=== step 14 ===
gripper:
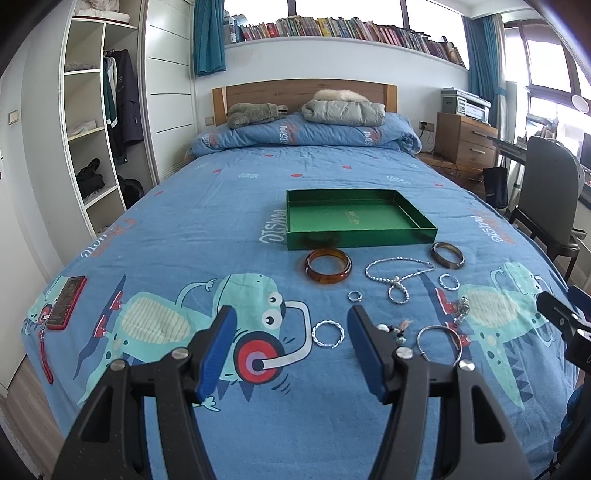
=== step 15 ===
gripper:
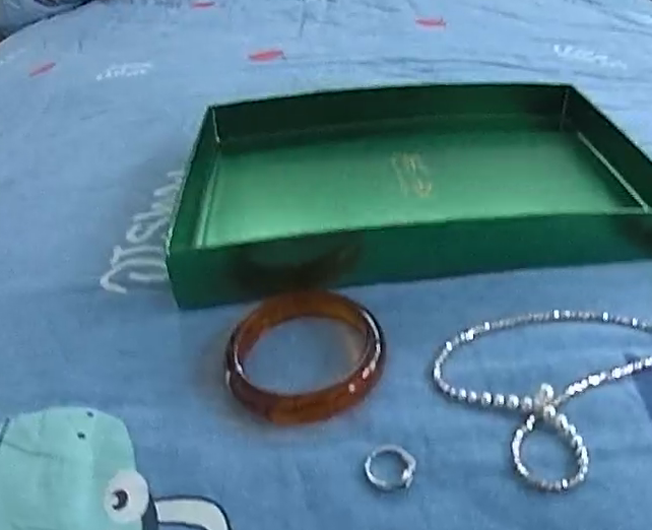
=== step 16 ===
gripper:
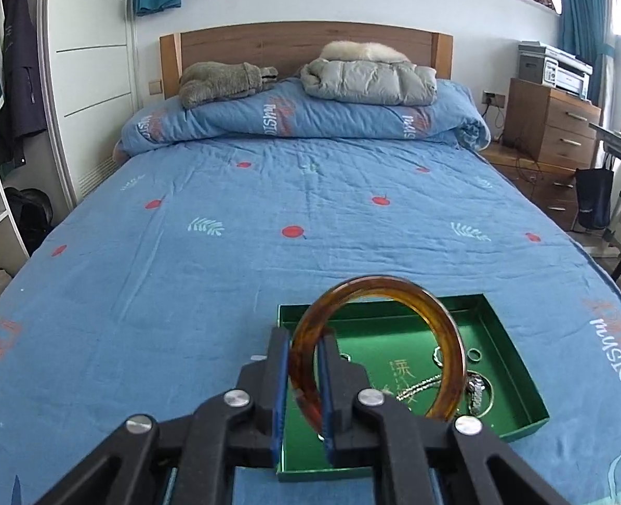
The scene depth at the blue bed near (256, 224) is 25.1 in.
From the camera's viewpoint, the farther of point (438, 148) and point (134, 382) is point (438, 148).
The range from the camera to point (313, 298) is 18.2 in.
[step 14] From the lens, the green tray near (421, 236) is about 15.3 in away.
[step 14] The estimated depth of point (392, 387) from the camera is 2.4 in.
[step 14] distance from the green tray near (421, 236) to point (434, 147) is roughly 76.6 in
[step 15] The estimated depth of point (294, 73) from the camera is 25.1 in.
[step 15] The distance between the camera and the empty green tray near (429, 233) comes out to 12.4 in.
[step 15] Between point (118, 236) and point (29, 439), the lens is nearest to point (29, 439).
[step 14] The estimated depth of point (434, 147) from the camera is 66.4 in.
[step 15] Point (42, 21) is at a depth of 48.7 in.
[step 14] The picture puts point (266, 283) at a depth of 13.4 in.
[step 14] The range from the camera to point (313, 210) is 20.7 in.
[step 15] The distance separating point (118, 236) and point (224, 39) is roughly 19.0 in.
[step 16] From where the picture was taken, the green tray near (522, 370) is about 12.2 in away.
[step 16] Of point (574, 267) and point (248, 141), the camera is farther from point (248, 141).
